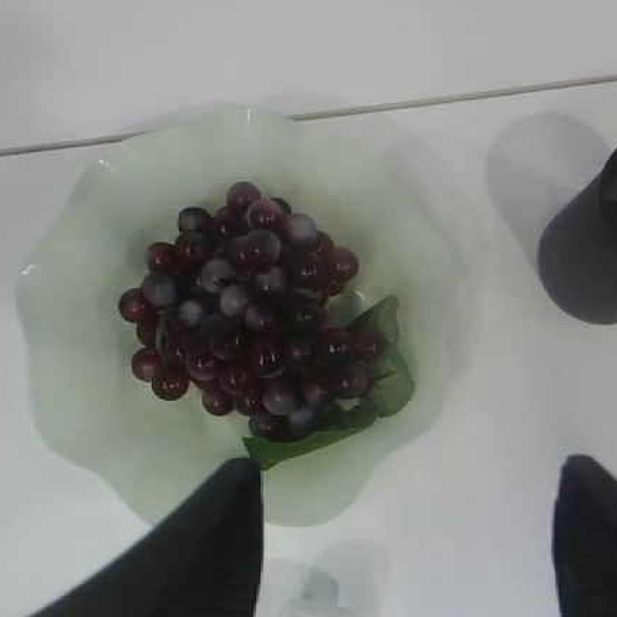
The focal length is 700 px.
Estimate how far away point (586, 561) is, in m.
0.103
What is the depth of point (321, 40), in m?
0.449
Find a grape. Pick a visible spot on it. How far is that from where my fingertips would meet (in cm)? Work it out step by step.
Where the fingertips would meet: at (410, 506), depth: about 12.0 cm
Grape: at (136, 308), depth: about 36.8 cm
Ahead = object depth - fingertip depth = 36.8 - 12.0 = 24.8 cm
Right of the fingertips: about -13.8 cm
Down from the fingertips: about -3.8 cm
Straight-line distance = sqrt(ahead^2 + right^2 + down^2) = sqrt(24.8^2 + (-13.8)^2 + (-3.8)^2) = 28.6 cm
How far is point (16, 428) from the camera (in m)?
0.383
